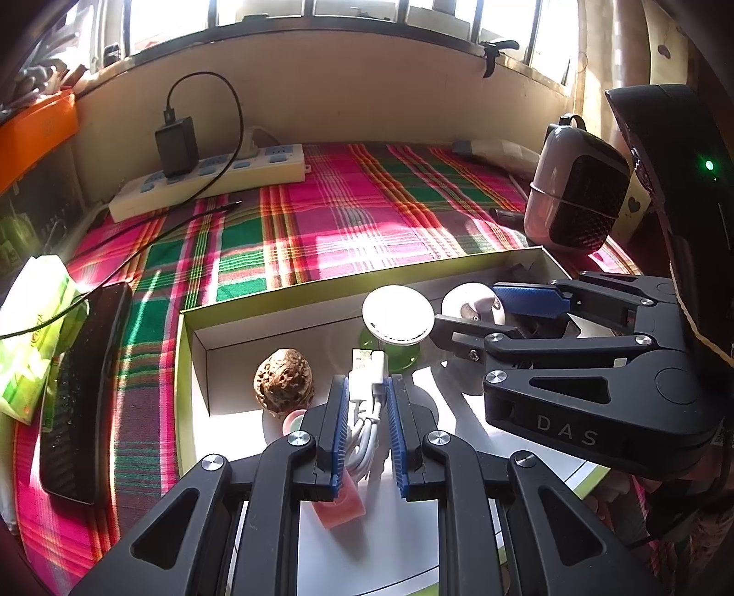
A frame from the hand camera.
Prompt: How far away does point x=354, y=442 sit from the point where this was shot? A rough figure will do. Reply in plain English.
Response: The camera sees point x=354, y=442 at a depth of 10 centimeters.

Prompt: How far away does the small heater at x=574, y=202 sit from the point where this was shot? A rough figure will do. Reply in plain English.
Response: The camera sees the small heater at x=574, y=202 at a depth of 19 centimeters.

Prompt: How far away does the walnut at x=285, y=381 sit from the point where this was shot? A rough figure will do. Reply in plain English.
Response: The camera sees the walnut at x=285, y=381 at a depth of 11 centimeters.

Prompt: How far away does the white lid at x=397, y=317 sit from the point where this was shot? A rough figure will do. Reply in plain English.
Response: The camera sees the white lid at x=397, y=317 at a depth of 13 centimeters.

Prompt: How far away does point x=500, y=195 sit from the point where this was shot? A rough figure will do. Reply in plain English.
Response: The camera sees point x=500, y=195 at a depth of 32 centimeters.

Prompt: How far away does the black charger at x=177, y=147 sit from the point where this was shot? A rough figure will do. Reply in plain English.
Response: The camera sees the black charger at x=177, y=147 at a depth of 22 centimeters.

